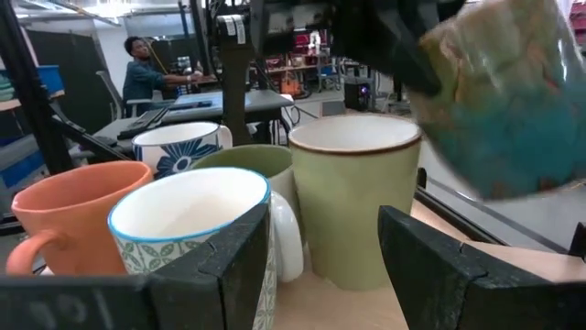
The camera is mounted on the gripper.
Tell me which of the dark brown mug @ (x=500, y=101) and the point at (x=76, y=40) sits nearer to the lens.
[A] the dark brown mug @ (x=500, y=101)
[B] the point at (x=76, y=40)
[A]
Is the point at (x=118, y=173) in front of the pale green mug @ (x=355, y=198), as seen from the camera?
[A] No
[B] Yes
[A]
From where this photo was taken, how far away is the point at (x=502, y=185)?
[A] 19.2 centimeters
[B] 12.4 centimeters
[A]
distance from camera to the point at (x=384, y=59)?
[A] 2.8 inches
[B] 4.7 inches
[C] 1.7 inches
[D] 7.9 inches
[D]
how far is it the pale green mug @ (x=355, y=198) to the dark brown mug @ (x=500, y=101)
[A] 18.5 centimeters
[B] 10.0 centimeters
[B]
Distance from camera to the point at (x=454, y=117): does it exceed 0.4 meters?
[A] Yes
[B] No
[B]
